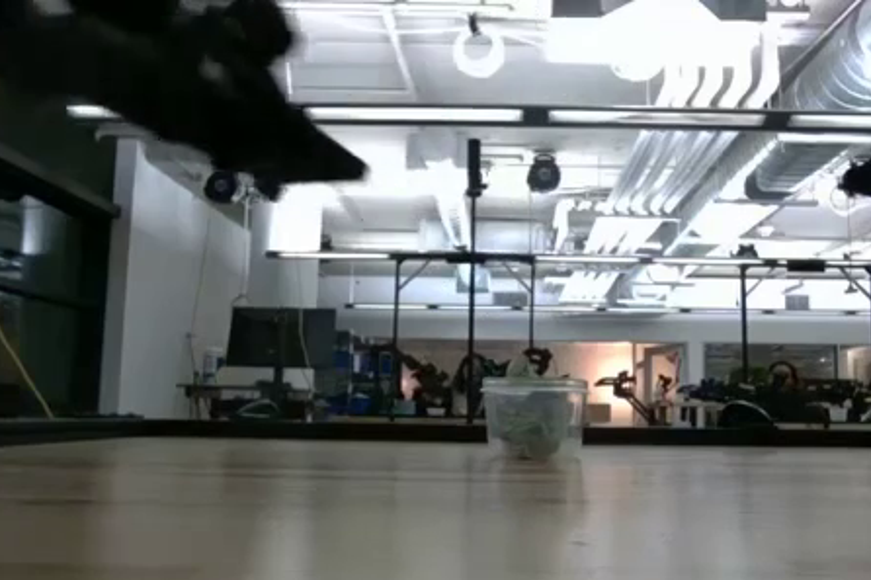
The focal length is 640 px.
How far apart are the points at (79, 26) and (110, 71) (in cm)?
3.4
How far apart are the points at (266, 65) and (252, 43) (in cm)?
2.9
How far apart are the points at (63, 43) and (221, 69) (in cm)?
9.4
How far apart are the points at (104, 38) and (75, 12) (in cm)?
2.7
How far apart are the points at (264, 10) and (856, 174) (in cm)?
39.1
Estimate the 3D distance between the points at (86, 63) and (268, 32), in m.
0.110
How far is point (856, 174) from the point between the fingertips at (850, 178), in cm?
0.6
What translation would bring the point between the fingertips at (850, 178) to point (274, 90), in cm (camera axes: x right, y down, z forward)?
-36.9, -4.8, -2.3
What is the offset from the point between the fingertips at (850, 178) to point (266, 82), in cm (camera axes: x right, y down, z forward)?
-37.0, -4.9, -3.3
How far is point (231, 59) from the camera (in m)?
0.393
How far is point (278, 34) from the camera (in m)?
0.427
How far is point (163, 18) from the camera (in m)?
0.428
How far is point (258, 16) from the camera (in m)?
0.400
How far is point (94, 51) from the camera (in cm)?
38.8
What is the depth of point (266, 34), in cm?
41.7
